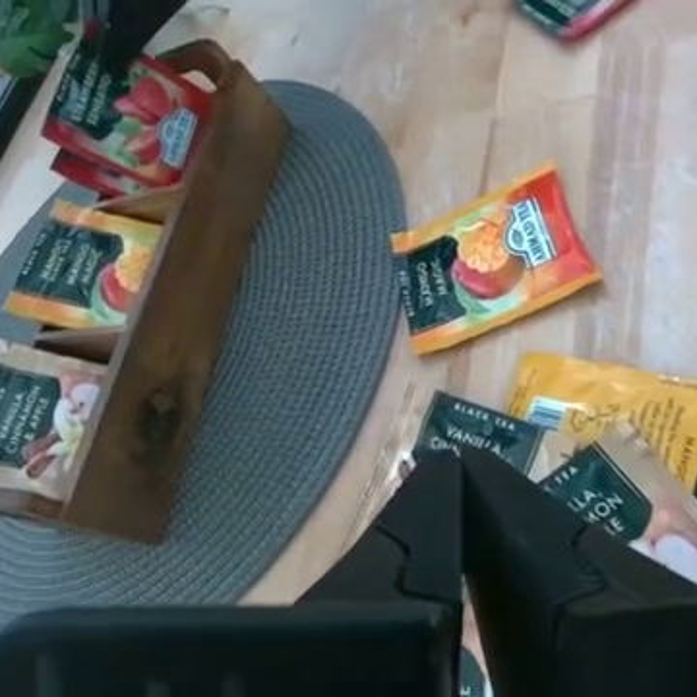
Q1. For alignment with the tan sachets at [618, 510], how should the TCP move across and up or down in its own frame? I need it in centimetres. Positive means right and down.
A1. [5.4, 4.7]

Q2. In the approach direction, what's the distance between the fingertips and the tan sachets at [618, 510]? I need it in centimetres.
A2. 5.6

